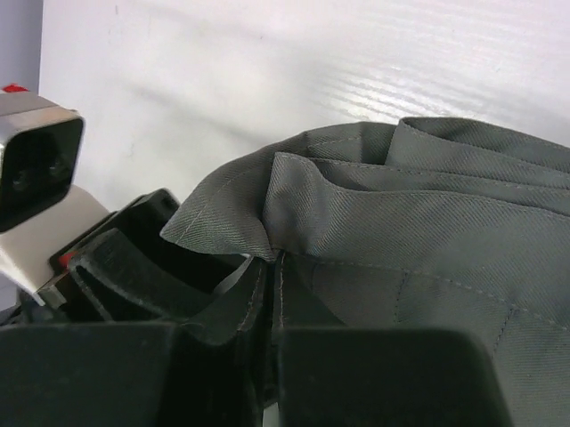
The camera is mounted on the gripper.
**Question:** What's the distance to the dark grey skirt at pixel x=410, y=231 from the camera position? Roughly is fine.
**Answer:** Around 147 mm.

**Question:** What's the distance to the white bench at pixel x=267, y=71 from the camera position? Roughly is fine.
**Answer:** Around 241 mm.

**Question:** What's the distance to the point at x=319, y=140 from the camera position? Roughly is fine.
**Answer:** Around 155 mm.

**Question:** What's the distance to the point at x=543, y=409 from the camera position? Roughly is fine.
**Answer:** Around 148 mm.

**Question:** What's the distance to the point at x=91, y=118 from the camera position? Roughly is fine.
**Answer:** Around 377 mm.

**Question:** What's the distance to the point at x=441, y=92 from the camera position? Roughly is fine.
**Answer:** Around 182 mm.

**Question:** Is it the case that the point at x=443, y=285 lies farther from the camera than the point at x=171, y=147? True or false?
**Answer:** False

